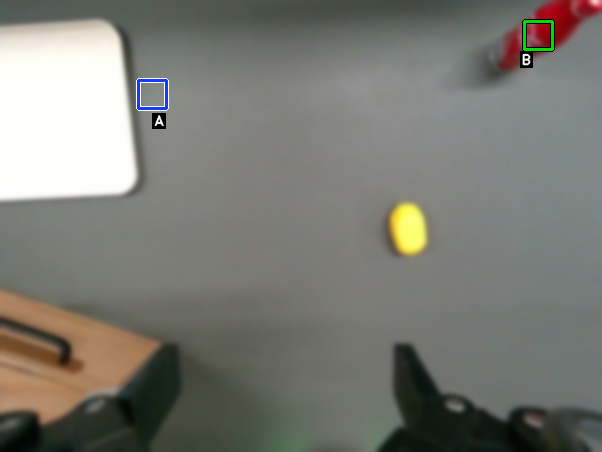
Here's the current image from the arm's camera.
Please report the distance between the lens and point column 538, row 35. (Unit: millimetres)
429mm

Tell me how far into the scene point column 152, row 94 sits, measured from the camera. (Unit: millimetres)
563mm

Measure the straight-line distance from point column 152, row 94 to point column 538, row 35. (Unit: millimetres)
534mm

